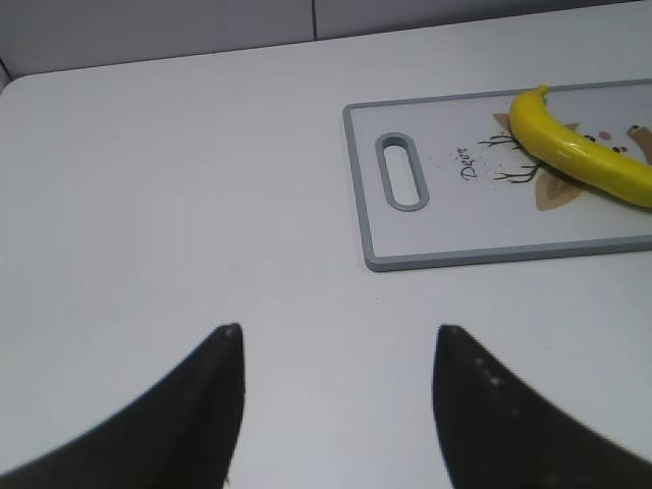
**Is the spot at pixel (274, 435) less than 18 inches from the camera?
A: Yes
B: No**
A

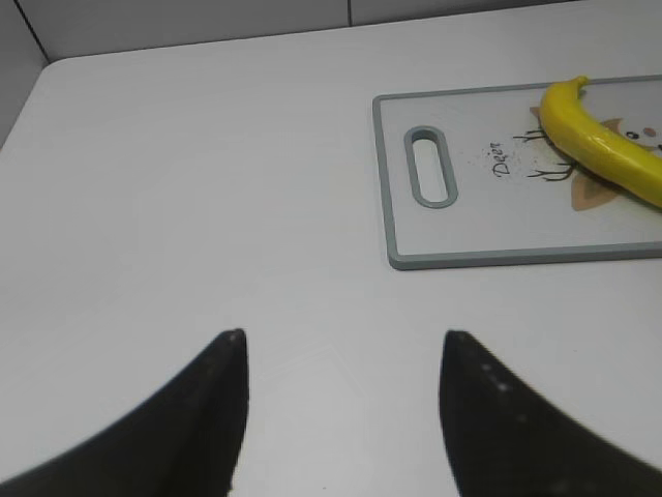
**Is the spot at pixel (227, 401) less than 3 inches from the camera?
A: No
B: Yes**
A

